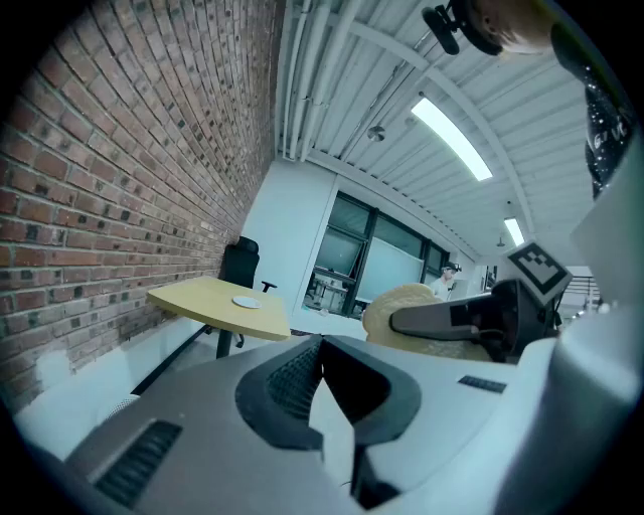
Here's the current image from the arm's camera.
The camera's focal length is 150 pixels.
deeper of the surface at <390, 128> and the bread near <409, 303>	surface at <390, 128>
line length the black chair near <239, 263> to the plate near <246, 303> (metres)	1.2
the surface at <444, 218> distance to camera (metres)	2.9
depth of the black chair near <239, 263> (metres)	1.8
